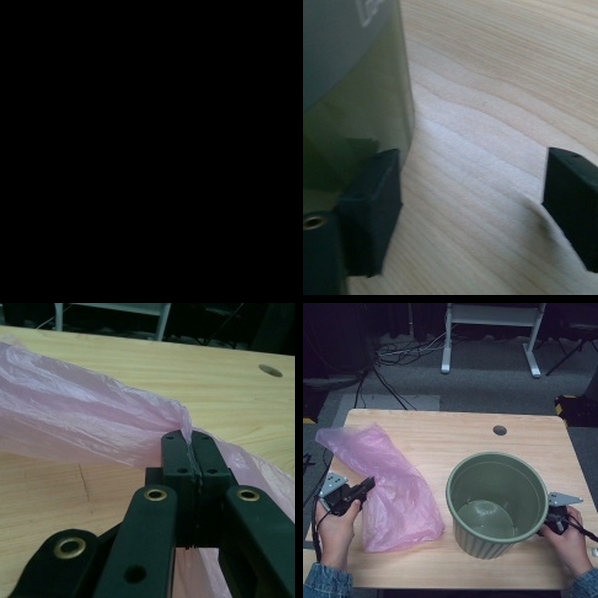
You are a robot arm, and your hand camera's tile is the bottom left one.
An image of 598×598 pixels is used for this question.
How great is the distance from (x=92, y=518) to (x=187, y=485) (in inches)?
4.92

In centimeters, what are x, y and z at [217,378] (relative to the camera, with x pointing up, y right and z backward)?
(11.4, 11.2, -41.6)

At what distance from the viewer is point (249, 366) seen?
1.611 feet

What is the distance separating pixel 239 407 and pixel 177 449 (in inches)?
11.60

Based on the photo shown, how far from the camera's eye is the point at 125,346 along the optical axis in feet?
1.385

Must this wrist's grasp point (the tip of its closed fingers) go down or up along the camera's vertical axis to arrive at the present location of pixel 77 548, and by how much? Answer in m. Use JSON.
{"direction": "down", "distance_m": 0.020}

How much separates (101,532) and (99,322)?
2265mm

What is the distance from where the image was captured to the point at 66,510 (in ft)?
0.622

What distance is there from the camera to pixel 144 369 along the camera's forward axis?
37.7 centimetres

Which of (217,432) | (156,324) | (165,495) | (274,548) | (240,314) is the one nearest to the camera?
(274,548)

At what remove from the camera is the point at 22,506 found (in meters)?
0.185

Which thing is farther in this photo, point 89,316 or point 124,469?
point 89,316

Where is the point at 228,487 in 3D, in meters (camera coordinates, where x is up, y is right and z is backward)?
(-0.012, 0.025, -0.081)

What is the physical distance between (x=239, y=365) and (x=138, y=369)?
21.6 cm

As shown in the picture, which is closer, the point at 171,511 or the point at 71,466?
the point at 171,511

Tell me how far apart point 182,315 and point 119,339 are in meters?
2.121

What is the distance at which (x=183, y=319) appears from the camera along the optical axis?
231.4 centimetres

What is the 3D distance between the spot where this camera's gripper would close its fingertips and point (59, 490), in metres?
0.124

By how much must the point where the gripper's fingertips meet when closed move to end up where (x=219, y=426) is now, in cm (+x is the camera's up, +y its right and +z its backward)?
(3.0, 6.9, -20.1)

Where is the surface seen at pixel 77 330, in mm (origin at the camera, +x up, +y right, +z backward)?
(906, -531, -2042)

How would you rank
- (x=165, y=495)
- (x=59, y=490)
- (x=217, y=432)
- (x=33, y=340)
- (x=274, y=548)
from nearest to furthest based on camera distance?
(x=274, y=548)
(x=165, y=495)
(x=59, y=490)
(x=217, y=432)
(x=33, y=340)

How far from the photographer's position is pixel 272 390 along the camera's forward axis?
1.411ft

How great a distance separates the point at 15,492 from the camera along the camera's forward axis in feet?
0.627

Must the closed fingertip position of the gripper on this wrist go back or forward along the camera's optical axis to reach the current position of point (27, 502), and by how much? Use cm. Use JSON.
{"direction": "forward", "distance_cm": 7.7}

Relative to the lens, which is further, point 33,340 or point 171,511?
point 33,340

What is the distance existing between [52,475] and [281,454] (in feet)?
0.797

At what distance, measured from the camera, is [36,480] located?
0.203 metres
